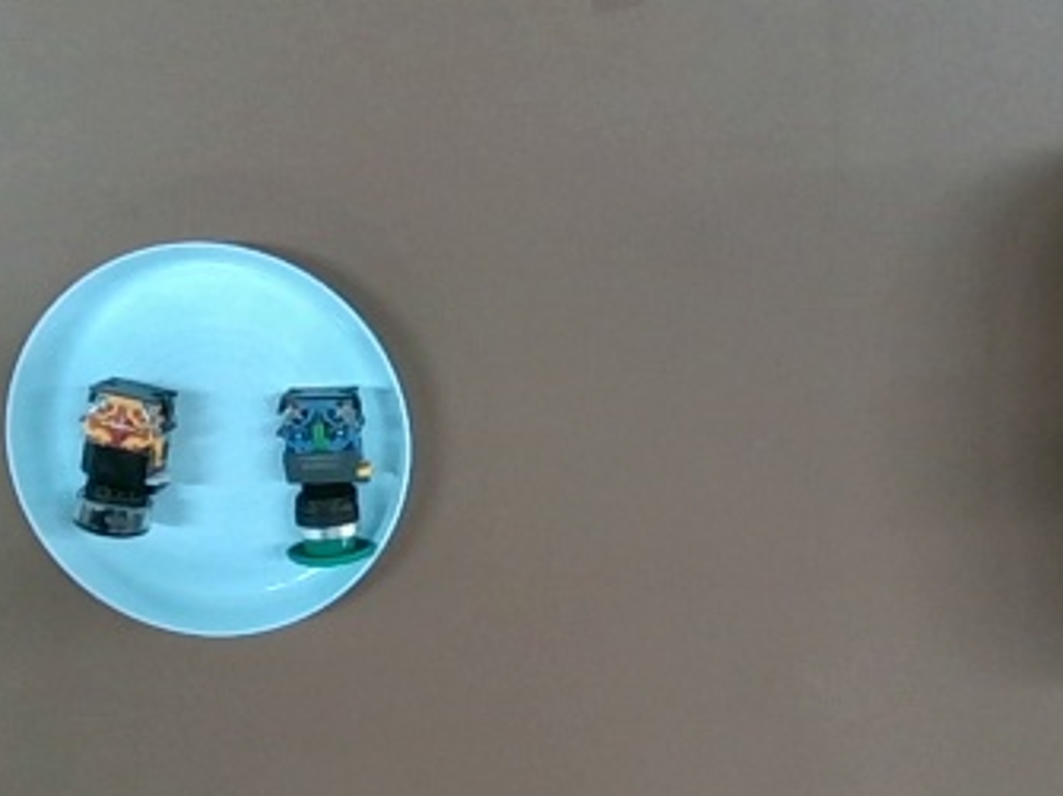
Query: For my lab report, what is the width of the blue plate, in mm? Just the number.
Result: 186
Query: How far into the scene is the blue plate, counting from the camera, in mm? Just the number.
Result: 562
